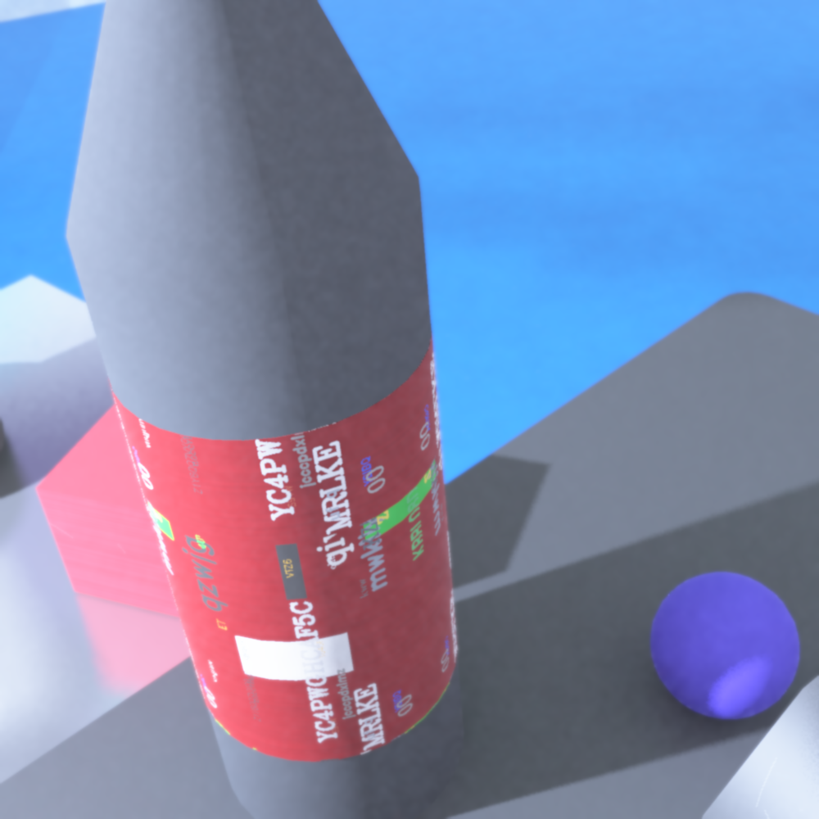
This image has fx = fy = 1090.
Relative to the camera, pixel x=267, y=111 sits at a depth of 19.8 cm.
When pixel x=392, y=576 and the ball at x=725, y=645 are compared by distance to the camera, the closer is pixel x=392, y=576.
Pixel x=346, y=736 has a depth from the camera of 28.6 cm.
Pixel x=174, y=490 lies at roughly 24.2 cm from the camera.
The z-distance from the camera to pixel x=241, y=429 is 22.4 cm.
